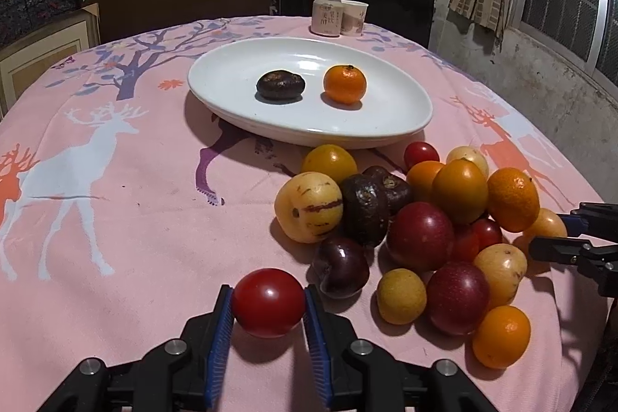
What's the red tomato at (268, 301)'s width? Tell me briefly.

That'd be about 2.9 cm.

Of the paper cup at (354, 17) and the orange mandarin at (344, 83), which has the smaller depth? Tell me briefly.

Going with the orange mandarin.

The round table at (85, 243) and the white oval plate at (392, 113): which is further from the camera? Tell me briefly.

The white oval plate sits farther back.

How far into the scene is the dark fruit at (281, 85), counting from the camera? Tell me briefly.

Somewhere near 25.2 cm.

For this image, determine the depth of the can at (324, 15). Tell me briefly.

It's 46.6 cm away.

